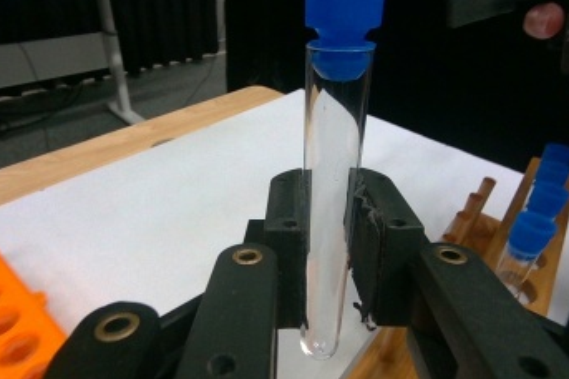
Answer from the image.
[INFO] the blue cap @ (534, 228) measured length: 2.3 cm.
[INFO] the blue cap @ (534, 228) or the test tube @ (339, 67) farther away: The blue cap.
